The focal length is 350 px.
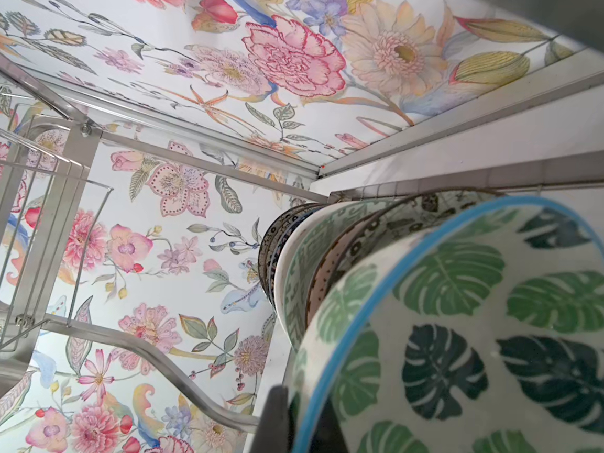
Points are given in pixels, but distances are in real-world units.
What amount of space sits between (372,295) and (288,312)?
14.7 centimetres

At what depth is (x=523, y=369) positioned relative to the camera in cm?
13.6

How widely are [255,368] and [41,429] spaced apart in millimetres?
476

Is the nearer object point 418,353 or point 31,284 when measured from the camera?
point 418,353

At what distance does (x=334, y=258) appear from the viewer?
0.180 meters

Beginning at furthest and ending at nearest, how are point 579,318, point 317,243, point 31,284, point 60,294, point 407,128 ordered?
point 60,294 → point 407,128 → point 31,284 → point 317,243 → point 579,318

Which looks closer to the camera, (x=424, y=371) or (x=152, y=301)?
(x=424, y=371)

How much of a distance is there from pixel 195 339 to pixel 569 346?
83.1 cm

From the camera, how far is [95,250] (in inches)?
31.14

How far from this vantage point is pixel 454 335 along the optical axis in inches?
5.59

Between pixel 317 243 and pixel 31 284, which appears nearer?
pixel 317 243

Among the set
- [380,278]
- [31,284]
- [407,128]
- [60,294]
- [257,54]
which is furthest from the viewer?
[60,294]

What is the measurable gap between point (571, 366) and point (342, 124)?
46.0 centimetres

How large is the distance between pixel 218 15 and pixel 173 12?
0.059 metres

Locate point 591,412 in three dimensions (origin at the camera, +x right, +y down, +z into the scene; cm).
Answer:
(10.0, 6.0, 12.6)

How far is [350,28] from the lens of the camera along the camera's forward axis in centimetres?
31.7

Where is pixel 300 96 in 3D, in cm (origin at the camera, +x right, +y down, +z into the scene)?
(-0.3, -17.4, 49.5)

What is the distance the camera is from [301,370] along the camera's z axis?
0.085 meters

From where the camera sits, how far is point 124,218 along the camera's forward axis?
803mm

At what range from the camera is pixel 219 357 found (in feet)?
2.842

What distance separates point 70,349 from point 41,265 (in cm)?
54.4

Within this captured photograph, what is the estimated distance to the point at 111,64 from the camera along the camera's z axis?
0.581 meters

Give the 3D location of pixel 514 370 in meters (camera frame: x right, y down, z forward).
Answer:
(0.080, 0.050, 0.137)
